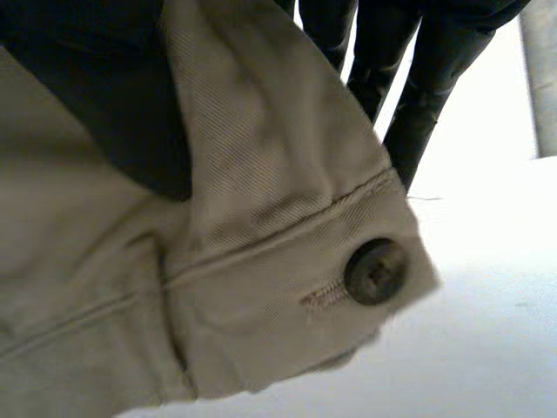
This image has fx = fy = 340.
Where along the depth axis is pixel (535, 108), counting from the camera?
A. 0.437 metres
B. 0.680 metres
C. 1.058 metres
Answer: B
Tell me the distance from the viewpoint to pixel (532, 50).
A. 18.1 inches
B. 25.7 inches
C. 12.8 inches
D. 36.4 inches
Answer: B
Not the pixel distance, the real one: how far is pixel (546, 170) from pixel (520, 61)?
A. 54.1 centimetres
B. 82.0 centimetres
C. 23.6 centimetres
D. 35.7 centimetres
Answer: C
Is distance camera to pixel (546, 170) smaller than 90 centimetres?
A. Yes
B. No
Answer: A
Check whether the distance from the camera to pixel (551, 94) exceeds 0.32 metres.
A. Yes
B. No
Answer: A
